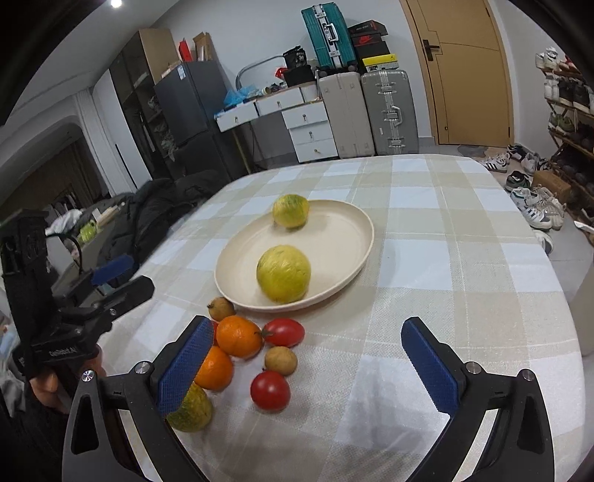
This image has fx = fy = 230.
the greenish citrus seen at (x=193, y=410) camera distance = 12.4 cm
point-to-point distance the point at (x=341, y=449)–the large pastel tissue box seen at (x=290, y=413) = not found
